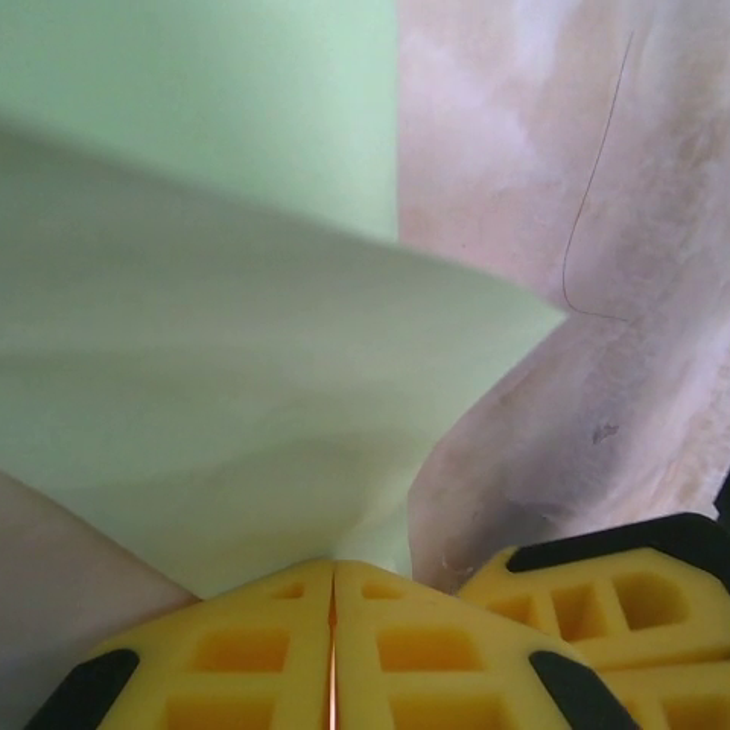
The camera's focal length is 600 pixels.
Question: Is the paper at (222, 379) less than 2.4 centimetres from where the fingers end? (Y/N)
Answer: N

